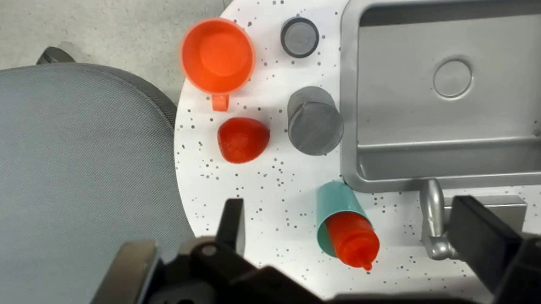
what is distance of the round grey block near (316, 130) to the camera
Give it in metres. 0.28 metres
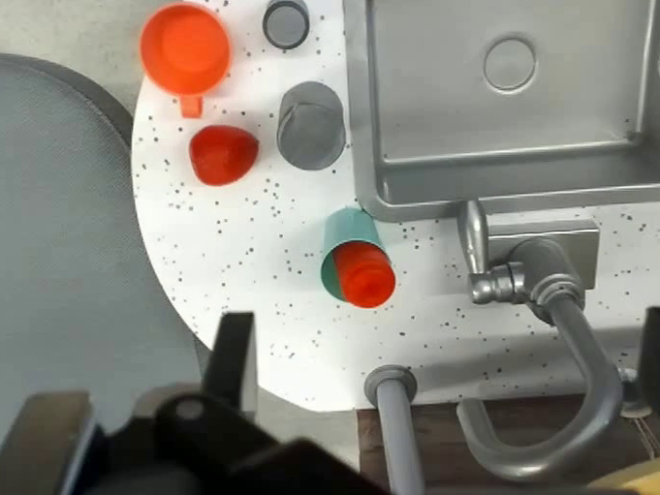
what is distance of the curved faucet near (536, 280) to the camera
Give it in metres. 0.47 metres
